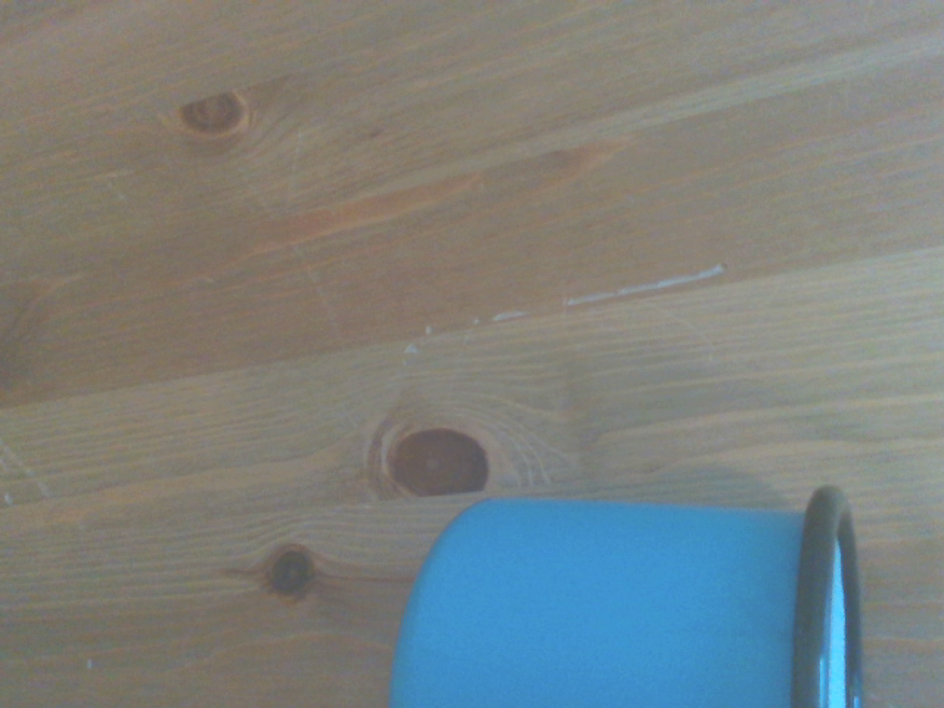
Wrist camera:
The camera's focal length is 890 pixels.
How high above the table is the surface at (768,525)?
~5.5 cm
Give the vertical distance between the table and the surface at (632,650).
~7.7 cm
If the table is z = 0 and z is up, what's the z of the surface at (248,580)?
~0.0 cm
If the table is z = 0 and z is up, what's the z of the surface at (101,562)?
~0.0 cm
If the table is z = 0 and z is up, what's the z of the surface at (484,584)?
~7.0 cm
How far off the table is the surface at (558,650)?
~7.7 cm
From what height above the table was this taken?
~23.8 cm
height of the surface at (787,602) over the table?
~7.2 cm
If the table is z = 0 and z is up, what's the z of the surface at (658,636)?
~7.6 cm
